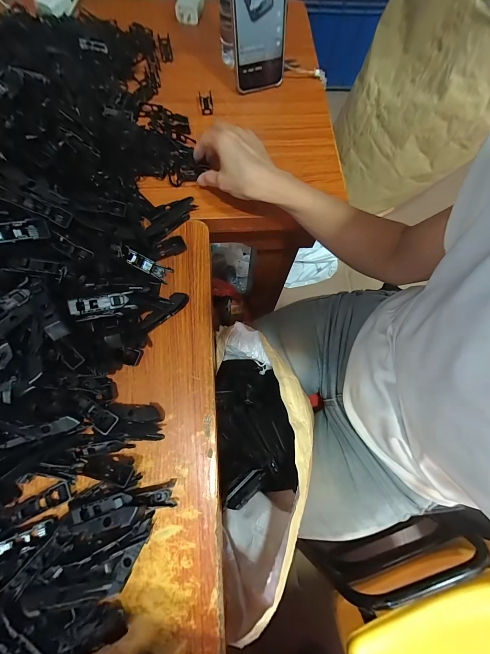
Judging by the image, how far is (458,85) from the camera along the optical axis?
1.789 ft

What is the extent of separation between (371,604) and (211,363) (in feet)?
1.53

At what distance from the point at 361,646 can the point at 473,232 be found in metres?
0.55

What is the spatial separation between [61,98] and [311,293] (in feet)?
2.69

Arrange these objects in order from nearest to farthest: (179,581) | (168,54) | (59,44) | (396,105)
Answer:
(179,581) < (59,44) < (168,54) < (396,105)

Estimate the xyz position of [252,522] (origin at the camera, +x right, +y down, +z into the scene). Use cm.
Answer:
(1.0, 25.8, 35.8)

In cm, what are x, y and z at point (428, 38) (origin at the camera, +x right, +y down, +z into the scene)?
(44.5, -69.8, 65.4)

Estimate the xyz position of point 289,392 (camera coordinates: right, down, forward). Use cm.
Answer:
(4.8, 7.1, 29.2)

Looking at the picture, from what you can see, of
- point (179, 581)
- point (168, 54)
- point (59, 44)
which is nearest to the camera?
point (179, 581)

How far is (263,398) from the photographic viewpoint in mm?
392

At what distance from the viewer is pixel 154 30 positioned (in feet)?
1.52

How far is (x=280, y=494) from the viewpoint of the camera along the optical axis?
39.4 centimetres

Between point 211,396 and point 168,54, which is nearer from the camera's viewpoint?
point 211,396

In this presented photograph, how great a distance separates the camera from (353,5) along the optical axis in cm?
115.3

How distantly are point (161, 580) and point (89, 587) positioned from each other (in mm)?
61

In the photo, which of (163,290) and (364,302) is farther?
(364,302)

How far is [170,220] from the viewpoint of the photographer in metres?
0.36

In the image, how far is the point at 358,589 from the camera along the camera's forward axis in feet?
1.64

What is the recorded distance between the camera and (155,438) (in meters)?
0.28

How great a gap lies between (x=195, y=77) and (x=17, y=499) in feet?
2.00

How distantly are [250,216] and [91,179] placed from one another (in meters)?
0.20

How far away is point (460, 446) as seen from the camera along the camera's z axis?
19.8 cm
